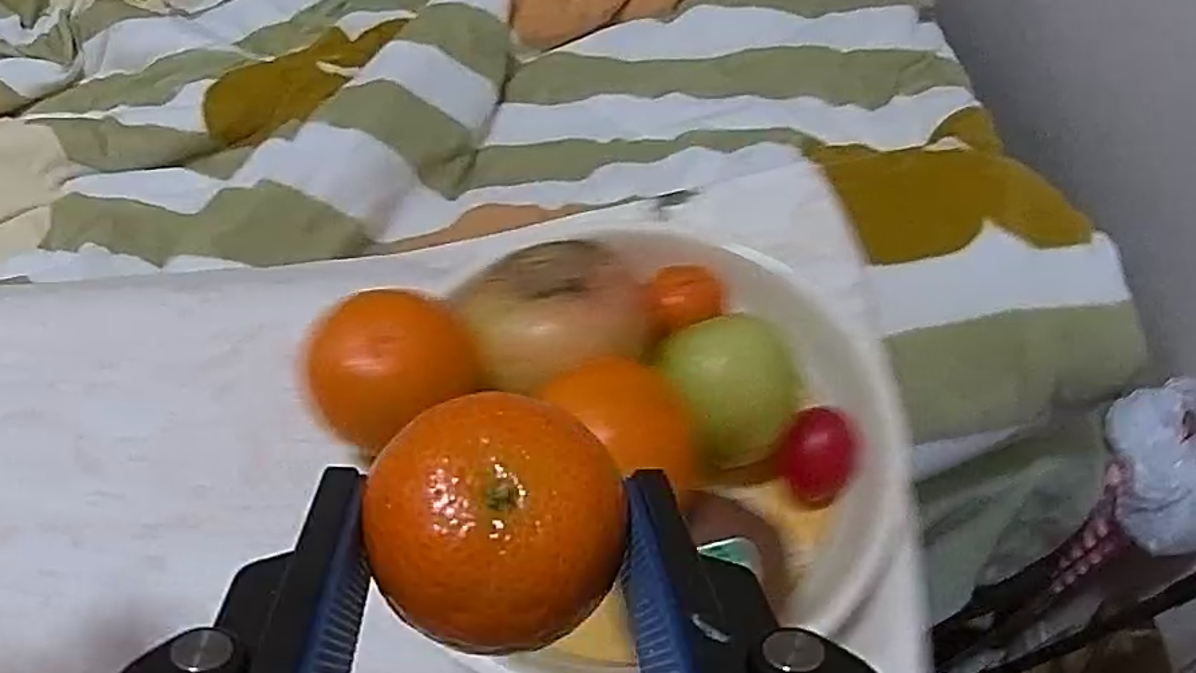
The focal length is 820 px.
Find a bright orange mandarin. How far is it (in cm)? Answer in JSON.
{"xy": [490, 507], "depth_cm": 10.0}
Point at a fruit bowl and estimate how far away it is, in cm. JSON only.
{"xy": [839, 543], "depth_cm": 26.4}
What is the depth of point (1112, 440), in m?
0.562
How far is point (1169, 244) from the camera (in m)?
0.586
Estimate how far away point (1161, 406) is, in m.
0.548
